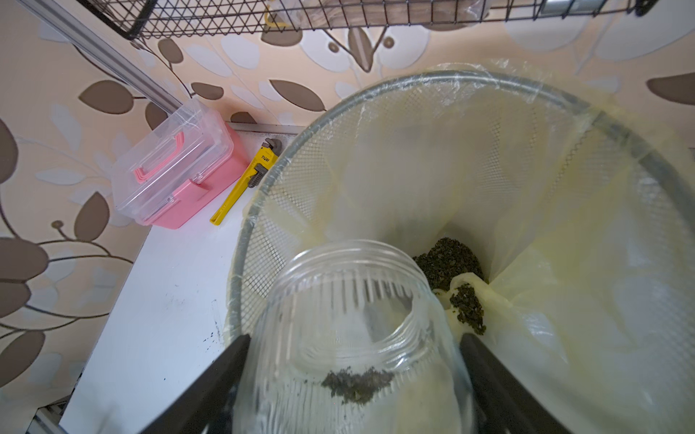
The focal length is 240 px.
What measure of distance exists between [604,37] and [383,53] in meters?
0.258

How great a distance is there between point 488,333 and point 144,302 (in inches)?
28.23

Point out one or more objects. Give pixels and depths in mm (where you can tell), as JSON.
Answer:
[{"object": "lined bin", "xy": [290, 195], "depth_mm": 206}, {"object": "open jar", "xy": [350, 300]}]

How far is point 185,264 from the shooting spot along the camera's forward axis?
1.866ft

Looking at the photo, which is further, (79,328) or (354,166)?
(79,328)

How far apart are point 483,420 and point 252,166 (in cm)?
60.0

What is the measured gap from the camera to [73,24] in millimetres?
497

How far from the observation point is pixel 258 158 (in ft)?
1.899

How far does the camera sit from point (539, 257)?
7.04 inches

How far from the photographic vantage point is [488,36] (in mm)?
305

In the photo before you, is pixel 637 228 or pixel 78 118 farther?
pixel 78 118

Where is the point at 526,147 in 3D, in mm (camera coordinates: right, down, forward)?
(129, -45, 180)

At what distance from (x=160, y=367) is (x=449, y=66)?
703 millimetres

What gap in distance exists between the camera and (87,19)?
19.25 inches

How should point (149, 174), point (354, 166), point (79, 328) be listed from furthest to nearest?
point (79, 328)
point (149, 174)
point (354, 166)

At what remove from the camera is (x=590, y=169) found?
14.6 cm

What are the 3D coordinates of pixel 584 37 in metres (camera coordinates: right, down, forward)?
(0.264, -0.187, 0.277)

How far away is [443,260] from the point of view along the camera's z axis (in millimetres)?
385
